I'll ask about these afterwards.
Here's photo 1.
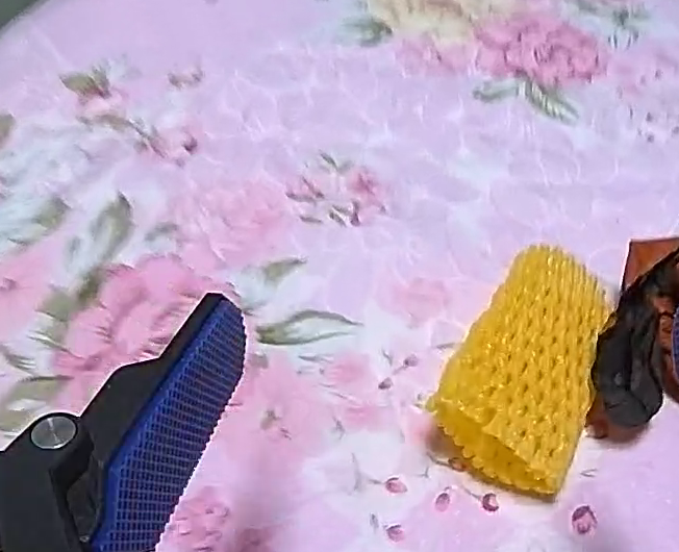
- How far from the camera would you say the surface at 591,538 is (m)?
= 0.168
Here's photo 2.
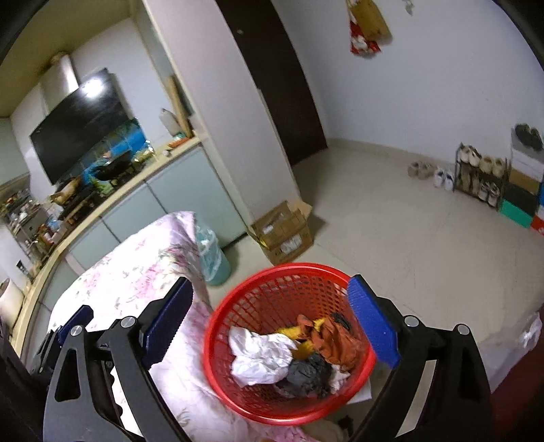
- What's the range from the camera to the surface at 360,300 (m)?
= 0.095
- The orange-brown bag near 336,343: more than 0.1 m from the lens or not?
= Yep
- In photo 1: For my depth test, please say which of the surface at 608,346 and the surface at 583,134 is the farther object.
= surface at 583,134
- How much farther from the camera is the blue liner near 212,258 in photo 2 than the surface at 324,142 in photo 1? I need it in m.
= 0.823
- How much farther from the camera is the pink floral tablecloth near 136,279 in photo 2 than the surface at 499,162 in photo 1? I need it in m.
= 0.074
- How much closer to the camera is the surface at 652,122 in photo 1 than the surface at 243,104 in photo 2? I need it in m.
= 0.563
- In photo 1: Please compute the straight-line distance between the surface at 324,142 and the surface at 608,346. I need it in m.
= 0.160
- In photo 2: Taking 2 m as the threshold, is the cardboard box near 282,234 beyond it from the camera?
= Nope
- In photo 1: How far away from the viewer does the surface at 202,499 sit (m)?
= 0.183
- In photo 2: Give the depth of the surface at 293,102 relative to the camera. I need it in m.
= 1.873
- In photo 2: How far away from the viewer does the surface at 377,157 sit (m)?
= 1.703
